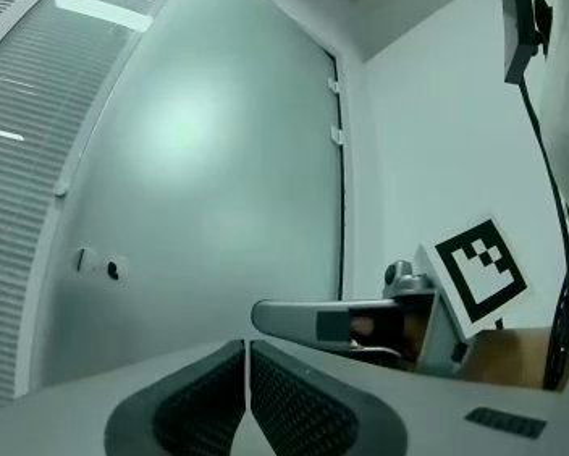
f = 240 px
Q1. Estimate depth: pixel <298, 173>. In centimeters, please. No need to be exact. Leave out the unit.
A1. 82

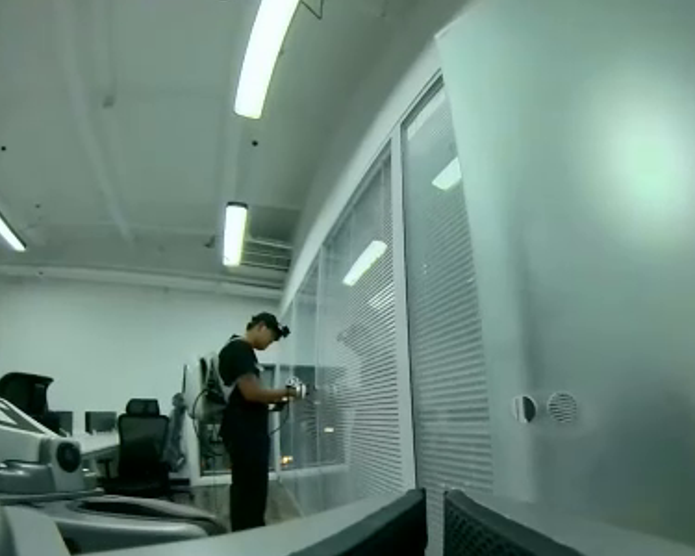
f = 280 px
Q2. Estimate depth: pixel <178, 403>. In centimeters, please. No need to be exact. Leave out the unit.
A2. 305

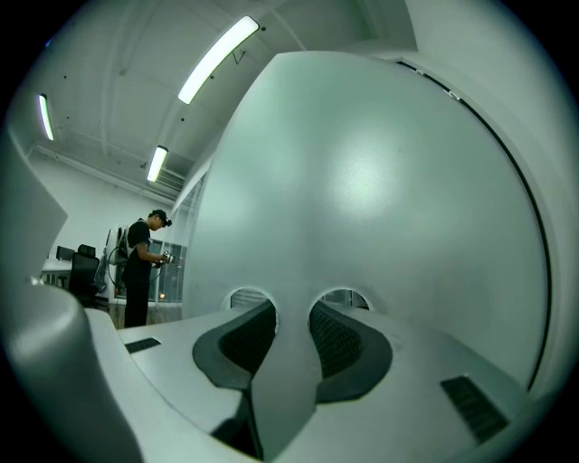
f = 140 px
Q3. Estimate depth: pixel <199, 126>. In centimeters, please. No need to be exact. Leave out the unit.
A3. 202

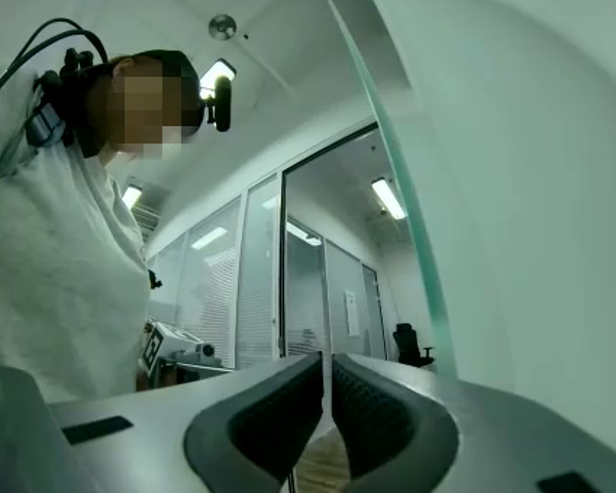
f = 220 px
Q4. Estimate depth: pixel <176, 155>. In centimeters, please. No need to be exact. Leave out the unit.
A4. 310

